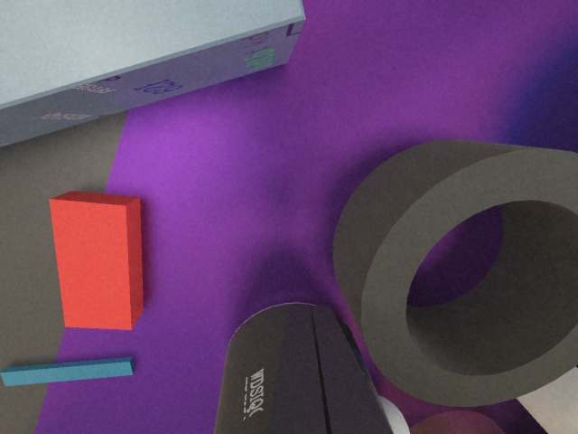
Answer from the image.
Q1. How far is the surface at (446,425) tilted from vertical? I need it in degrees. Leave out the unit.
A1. 6

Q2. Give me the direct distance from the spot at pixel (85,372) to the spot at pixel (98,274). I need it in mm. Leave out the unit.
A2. 70

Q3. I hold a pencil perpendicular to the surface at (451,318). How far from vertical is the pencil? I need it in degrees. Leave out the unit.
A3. 90

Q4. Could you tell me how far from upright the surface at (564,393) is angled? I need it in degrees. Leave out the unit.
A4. 0

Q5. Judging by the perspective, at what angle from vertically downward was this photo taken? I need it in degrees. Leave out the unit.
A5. 19

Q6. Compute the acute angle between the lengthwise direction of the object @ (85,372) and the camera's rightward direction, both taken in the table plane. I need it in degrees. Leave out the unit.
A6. 2

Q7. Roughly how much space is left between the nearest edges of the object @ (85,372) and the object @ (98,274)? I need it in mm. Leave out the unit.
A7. 30

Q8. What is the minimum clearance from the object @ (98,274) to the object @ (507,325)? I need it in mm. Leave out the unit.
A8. 95

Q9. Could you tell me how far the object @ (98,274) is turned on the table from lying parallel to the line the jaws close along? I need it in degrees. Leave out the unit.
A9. 84

